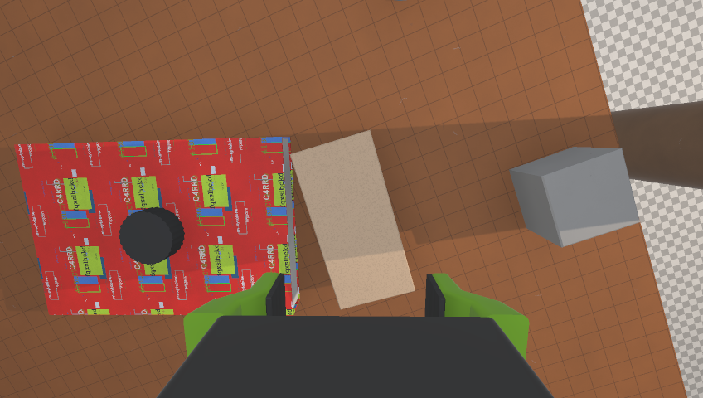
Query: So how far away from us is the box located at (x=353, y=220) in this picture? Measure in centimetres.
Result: 27.1
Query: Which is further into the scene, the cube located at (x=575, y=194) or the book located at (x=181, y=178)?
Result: book
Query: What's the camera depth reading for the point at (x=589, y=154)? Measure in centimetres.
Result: 26.1
